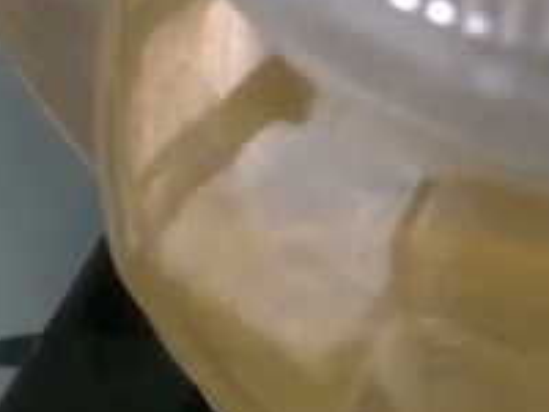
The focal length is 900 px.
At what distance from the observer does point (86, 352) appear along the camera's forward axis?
0.293ft

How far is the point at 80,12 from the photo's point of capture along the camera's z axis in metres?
0.47

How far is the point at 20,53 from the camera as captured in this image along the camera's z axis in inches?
18.58

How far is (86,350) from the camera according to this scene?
90 millimetres
